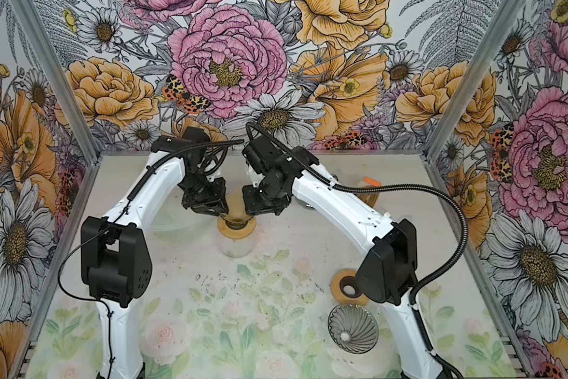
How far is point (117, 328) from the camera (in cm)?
58.7
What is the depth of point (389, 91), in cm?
111.1
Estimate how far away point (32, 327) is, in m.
0.906
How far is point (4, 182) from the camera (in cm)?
82.9
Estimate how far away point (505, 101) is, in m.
0.938
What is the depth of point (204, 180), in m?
0.794
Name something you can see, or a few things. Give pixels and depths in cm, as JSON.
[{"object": "clear glass carafe", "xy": [235, 248], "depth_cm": 100.5}, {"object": "grey glass dripper", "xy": [353, 326], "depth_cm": 82.9}]
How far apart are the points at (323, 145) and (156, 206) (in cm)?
82.0
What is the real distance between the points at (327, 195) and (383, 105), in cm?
67.5
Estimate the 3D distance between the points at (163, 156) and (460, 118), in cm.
97.7
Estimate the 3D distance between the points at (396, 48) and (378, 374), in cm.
84.3
